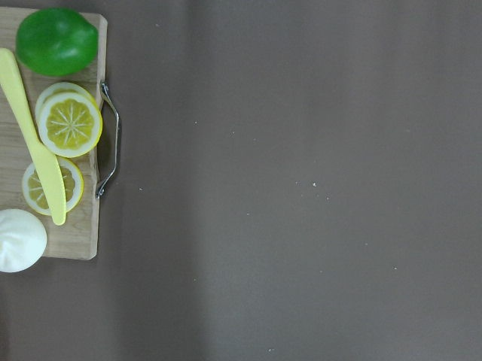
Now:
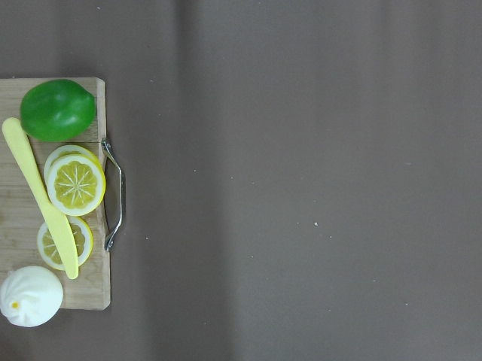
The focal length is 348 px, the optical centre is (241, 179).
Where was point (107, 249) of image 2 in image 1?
[97, 197]
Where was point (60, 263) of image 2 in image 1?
[46, 208]
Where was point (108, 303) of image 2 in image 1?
[95, 254]
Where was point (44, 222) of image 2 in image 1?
[31, 163]
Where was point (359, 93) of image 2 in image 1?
[367, 57]
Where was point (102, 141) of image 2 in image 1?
[101, 83]
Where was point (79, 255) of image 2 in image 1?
[68, 200]
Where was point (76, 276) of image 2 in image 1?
[62, 222]
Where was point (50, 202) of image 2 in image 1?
[40, 141]
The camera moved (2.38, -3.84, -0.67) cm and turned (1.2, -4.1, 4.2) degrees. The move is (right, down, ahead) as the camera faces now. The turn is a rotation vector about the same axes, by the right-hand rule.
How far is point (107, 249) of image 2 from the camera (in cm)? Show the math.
Match in image 1: (97, 197)
Lens distortion: small
Corrected for the turn = (97, 197) rotated by (-1.2, 4.1, -4.2) degrees = (127, 213)
Shift in y = 213 - 249 = -36 px
Pixels from centre = 213 - 179 = 34 px
Depth = (focal length · move down - pixels from centre · move ahead) / shift = (348 · (-3.84) - 34 · (-0.67)) / (-36) = (-1336.32 - (-22.78)) / (-36) = -1313.54 / (-36) = 36.5 cm
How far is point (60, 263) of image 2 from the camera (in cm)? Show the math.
Match in image 1: (46, 208)
Lens distortion: small
Corrected for the turn = (46, 208) rotated by (-1.2, 4.1, -4.2) degrees = (80, 227)
Shift in y = 227 - 263 = -36 px
Pixels from centre = 227 - 179 = 48 px
Depth = (focal length · move down - pixels from centre · move ahead) / shift = (348 · (-3.84) - 48 · (-0.67)) / (-36) = (-1336.32 - (-32.16)) / (-36) = -1304.16 / (-36) = 36.2 cm
